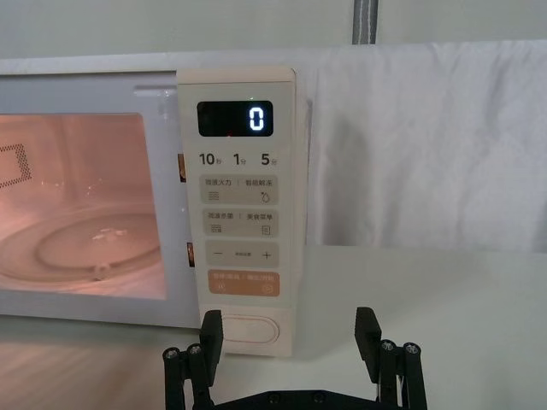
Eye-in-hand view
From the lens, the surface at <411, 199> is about 0.58 metres away.
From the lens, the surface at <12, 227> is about 0.46 metres away.
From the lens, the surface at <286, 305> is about 0.28 metres away.
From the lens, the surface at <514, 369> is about 0.30 metres away.
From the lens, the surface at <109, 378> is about 0.29 metres away.
